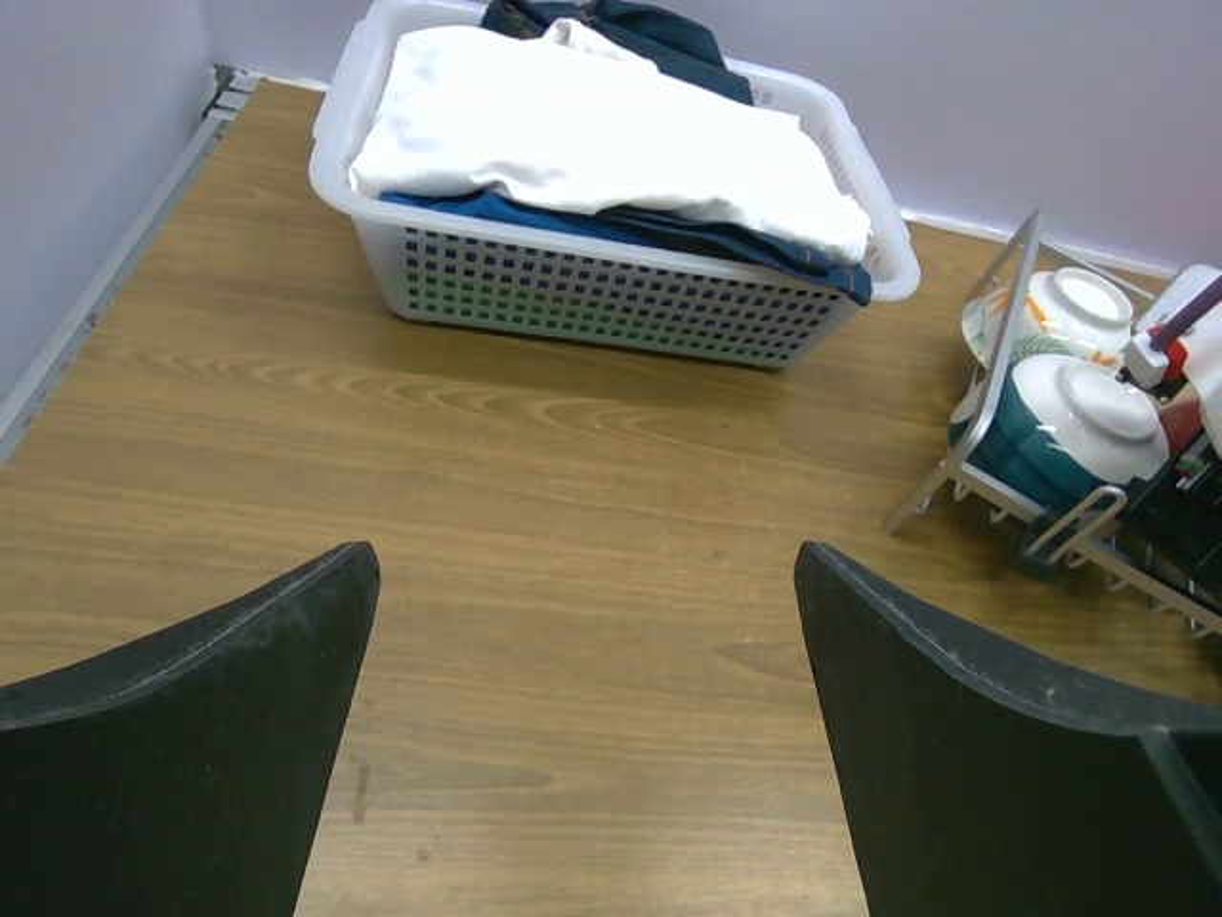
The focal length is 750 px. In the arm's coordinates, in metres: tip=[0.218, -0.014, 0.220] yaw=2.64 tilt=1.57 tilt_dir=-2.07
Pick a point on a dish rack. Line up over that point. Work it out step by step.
Dish rack: at (1083, 535)
Going straight down, the gripper lands at: (488, 830)
Gap right in the picture ~ 0.281 m
Gap up in the picture ~ 0.135 m
Picture right, in the arm's axes = (cos(yaw), sin(yaw)) = (cos(2.64), sin(2.64)) = (-0.877, 0.481)
Picture up, in the arm's axes = (-sin(yaw), cos(yaw)) = (-0.481, -0.877)
Move = gap right * picture right + gap up * picture up = 0.281 * (-0.877, 0.481) + 0.135 * (-0.481, -0.877) = (-0.311, 0.017) m
Target = tip + move = (0.218, -0.014) + (-0.311, 0.017) = (-0.093, 0.003) m
Length of the move = sqrt((-0.311)**2 + 0.017**2) = 0.311 m
Lined up before the move (within 0.02 m)? 0.311 >= 0.02, so no
